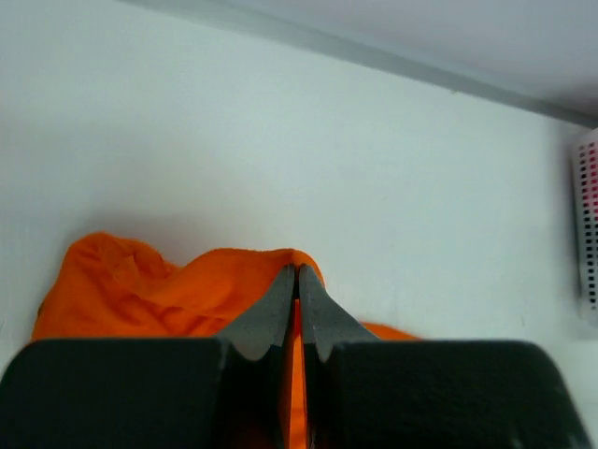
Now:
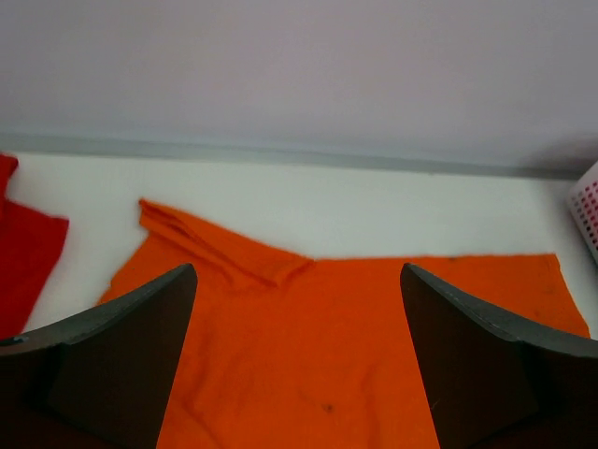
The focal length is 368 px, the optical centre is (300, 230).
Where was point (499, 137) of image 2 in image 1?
[539, 63]
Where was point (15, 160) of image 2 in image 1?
out of view
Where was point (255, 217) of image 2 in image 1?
[243, 115]
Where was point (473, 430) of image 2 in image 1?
on the gripper
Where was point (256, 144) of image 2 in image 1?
[253, 8]
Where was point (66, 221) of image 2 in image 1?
out of view
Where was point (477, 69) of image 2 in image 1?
out of view
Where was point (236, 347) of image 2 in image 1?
hidden
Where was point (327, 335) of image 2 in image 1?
hidden
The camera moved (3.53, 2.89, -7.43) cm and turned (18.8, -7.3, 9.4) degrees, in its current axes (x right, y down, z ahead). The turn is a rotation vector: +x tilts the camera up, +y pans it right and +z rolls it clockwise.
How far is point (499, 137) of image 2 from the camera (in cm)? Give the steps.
Match in image 1: (539, 63)
Lens distortion: small
With the camera's turn undone = (539, 63) rotated by (-18.8, 7.3, -9.4) degrees = (560, 147)
Disparity in x = 560 − 499 = 61 px
Pixels from centre = 560 − 300 = 260 px
Depth = (focal length × move right − pixels from centre × move ahead) ÷ disparity = (368 × 3.53 − 260 × (-7.43)) ÷ 61 = (1299.04 − (-1931.8)) ÷ 61 = 3230.84 ÷ 61 = 53.0 cm
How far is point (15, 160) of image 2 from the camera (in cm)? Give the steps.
Match in image 1: out of view, so can't triangulate
Depth ≈ 34.2 cm
